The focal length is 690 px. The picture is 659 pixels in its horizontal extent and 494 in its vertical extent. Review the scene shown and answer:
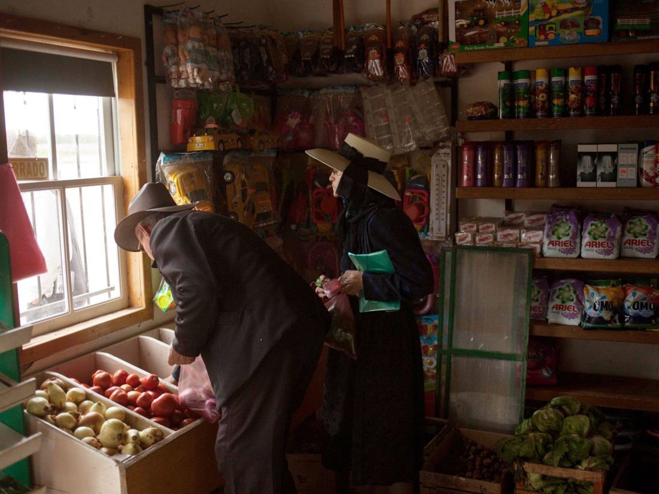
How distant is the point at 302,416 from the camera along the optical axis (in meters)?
3.52

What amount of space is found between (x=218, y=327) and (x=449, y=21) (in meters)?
2.24

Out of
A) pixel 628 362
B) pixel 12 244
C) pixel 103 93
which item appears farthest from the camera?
pixel 628 362

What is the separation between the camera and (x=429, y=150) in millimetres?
4316

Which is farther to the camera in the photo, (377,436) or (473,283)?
(473,283)

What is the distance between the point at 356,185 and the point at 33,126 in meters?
1.44

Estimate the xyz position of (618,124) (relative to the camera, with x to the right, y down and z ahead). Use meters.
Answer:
(1.47, -0.62, 3.51)

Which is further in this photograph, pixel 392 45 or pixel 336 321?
pixel 392 45

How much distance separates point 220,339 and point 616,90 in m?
2.46

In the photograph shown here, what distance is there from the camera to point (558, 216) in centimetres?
372

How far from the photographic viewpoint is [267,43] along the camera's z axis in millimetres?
4125

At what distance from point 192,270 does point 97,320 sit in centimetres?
125

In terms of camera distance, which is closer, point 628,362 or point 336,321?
point 336,321

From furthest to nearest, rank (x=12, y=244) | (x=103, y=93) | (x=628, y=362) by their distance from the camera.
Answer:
1. (x=628, y=362)
2. (x=103, y=93)
3. (x=12, y=244)

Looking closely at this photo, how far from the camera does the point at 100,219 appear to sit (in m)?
3.45

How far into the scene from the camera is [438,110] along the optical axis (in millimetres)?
4164

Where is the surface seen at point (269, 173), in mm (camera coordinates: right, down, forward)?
(-369, -454, 4266)

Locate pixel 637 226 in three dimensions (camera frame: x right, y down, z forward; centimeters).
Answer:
(160, -11, 360)

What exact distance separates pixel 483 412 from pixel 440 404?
0.73 ft

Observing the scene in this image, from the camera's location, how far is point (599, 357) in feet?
13.6

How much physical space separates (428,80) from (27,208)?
7.83 feet

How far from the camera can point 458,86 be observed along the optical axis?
14.0 ft

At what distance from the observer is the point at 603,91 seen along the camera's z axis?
3.59m
